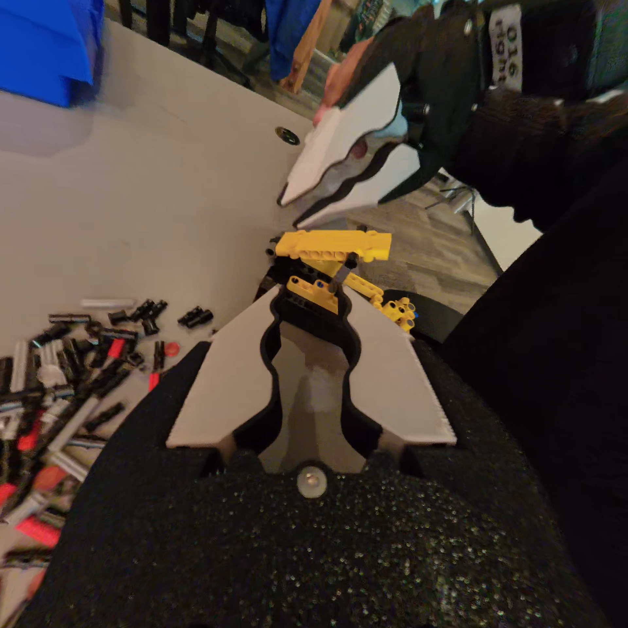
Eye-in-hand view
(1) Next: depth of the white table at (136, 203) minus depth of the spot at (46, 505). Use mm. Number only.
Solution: 87
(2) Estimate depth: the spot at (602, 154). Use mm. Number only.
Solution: 241
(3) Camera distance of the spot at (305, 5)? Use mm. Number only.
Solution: 1197
